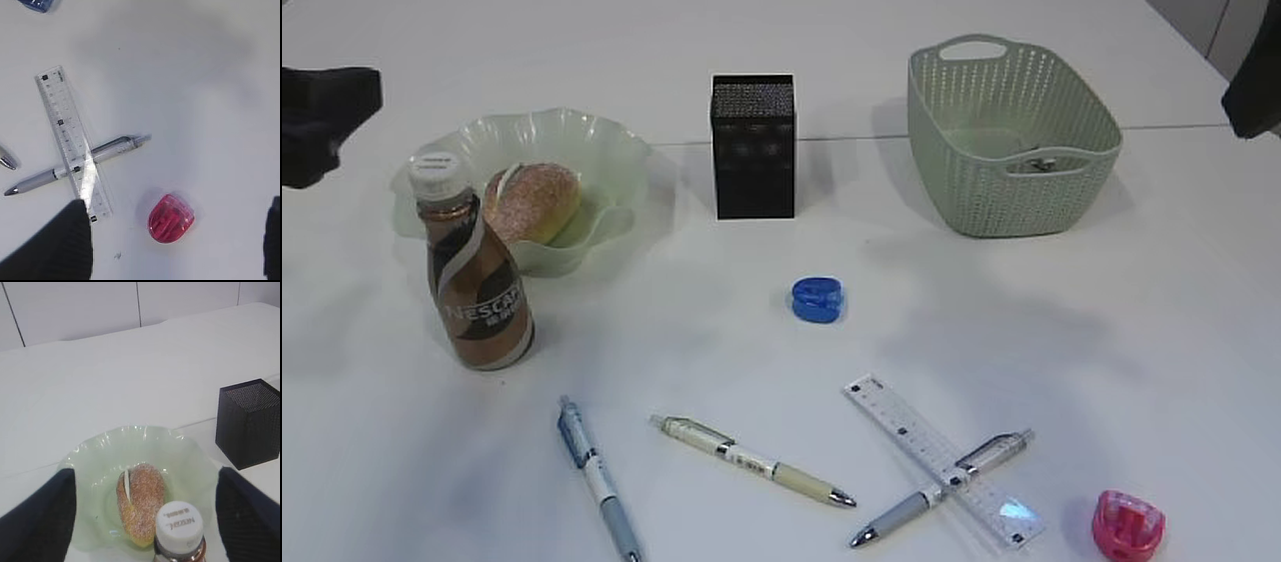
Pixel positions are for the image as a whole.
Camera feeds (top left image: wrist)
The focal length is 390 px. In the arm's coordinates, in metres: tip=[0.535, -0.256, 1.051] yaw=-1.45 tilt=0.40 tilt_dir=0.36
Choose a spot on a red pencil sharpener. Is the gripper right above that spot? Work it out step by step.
Red pencil sharpener: pixel (170, 218)
Where the gripper would land: (196, 143)
Error right in the picture ≈ -0.024 m
Error up in the picture ≈ -0.069 m
Picture right, in the arm's axes = (cos(yaw), sin(yaw)) = (cos(-1.45), sin(-1.45)) = (0.121, -0.993)
Picture up, in the arm's axes = (-sin(yaw), cos(yaw)) = (0.993, 0.121)
Move = error right · picture right + error up · picture up = -0.024 · (0.121, -0.993) + (-0.069) · (0.993, 0.121) = (-0.071, 0.015) m
Target = tip + move = (0.535, -0.256) + (-0.071, 0.015) = (0.464, -0.241) m
Distance to move = √((-0.071)² + 0.015²) = 0.073 m
Lined up (within 0.02 m)? 0.073 ≥ 0.02, so no
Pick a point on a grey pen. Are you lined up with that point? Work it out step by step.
Grey pen: pixel (110, 149)
Where the gripper would land: (196, 143)
Error right in the picture ≈ -0.084 m
Error up in the picture ≈ -0.005 m
Picture right, in the arm's axes = (cos(yaw), sin(yaw)) = (cos(-1.45), sin(-1.45)) = (0.121, -0.993)
Picture up, in the arm's axes = (-sin(yaw), cos(yaw)) = (0.993, 0.121)
Move = error right · picture right + error up · picture up = -0.084 · (0.121, -0.993) + (-0.005) · (0.993, 0.121) = (-0.015, 0.083) m
Target = tip + move = (0.535, -0.256) + (-0.015, 0.083) = (0.520, -0.173) m
Distance to move = √((-0.015)² + 0.083²) = 0.084 m
Lined up (within 0.02 m)? 0.084 ≥ 0.02, so no
